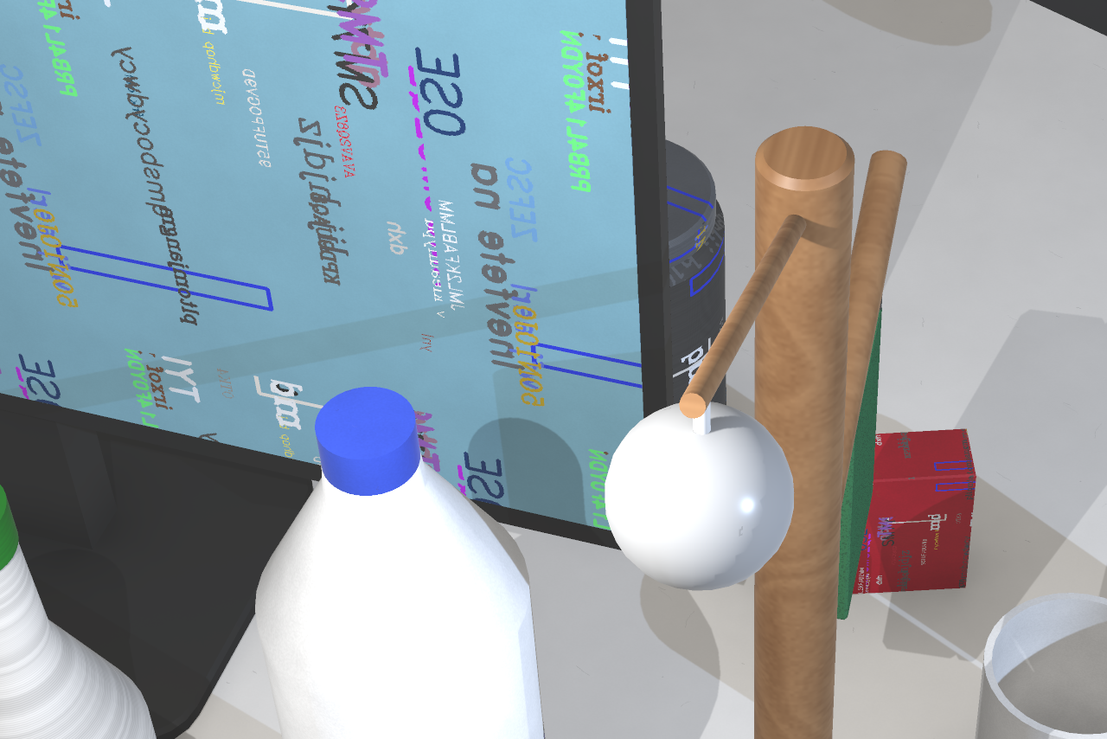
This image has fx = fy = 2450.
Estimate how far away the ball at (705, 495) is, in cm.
50.8
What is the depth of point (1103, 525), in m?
1.092
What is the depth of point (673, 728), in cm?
102.6
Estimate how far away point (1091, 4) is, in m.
1.115
